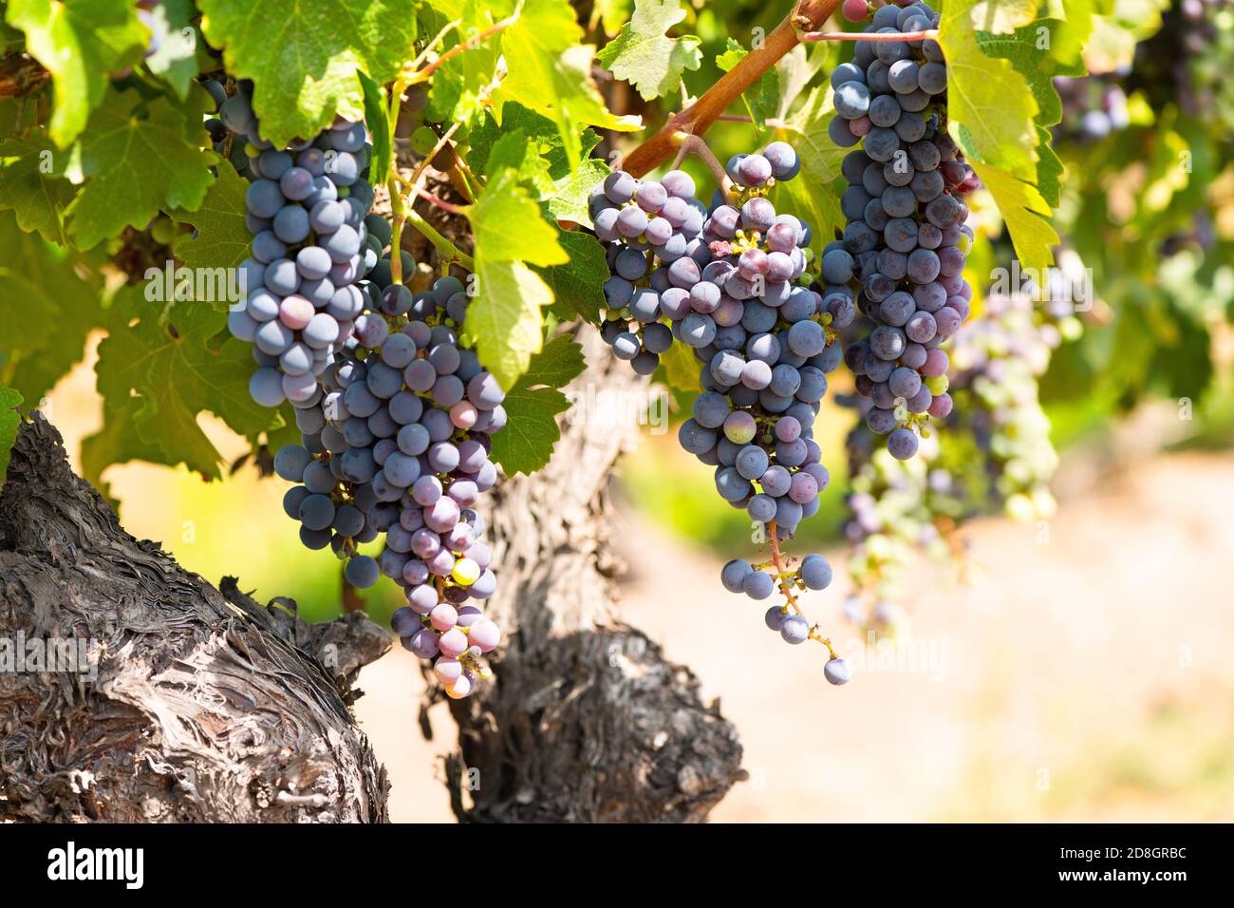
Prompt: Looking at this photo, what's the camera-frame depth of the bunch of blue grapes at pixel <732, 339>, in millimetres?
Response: 790 mm

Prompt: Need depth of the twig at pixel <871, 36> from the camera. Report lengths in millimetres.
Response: 779 mm

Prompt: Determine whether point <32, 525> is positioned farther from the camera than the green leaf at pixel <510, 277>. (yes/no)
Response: yes

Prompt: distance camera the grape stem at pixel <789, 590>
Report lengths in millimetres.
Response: 780 mm

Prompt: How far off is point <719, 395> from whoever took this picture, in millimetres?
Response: 796 mm

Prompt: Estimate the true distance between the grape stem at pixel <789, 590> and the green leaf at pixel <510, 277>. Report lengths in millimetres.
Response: 173 mm

